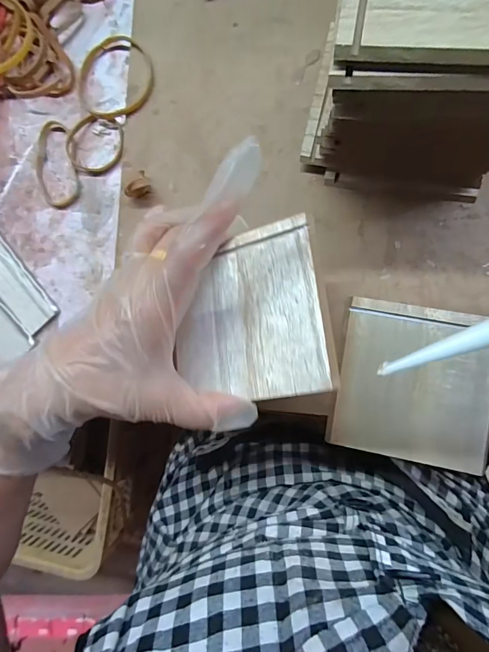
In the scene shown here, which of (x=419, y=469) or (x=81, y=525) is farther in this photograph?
(x=81, y=525)

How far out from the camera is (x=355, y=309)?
0.273 meters

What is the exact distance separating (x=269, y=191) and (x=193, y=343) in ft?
0.436

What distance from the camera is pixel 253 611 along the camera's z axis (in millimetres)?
173

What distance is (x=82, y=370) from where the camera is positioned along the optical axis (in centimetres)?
19.8

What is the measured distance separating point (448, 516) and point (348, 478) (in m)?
0.083

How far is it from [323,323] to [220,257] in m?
0.086

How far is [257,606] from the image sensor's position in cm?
17.5

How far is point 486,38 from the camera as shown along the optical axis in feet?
0.500

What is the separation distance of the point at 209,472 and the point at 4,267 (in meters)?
0.256

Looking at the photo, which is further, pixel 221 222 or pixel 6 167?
pixel 6 167

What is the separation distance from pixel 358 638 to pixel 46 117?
415 mm

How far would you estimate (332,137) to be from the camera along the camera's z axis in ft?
0.800

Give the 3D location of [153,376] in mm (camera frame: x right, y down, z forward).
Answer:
(-49, 27, 200)

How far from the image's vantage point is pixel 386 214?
0.275m

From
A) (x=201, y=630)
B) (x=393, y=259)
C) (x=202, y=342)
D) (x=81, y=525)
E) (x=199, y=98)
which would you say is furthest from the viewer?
(x=81, y=525)

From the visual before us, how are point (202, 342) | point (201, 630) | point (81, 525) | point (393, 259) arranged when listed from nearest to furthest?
point (201, 630) < point (202, 342) < point (393, 259) < point (81, 525)

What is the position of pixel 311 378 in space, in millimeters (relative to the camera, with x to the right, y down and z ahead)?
(37, 29, 205)

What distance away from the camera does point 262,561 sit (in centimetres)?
19.9

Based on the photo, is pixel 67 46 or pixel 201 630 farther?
pixel 67 46

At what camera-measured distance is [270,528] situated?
25.3 cm

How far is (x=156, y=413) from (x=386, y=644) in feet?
0.468

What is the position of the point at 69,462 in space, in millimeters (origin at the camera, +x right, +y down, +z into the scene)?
(-340, 265, 716)
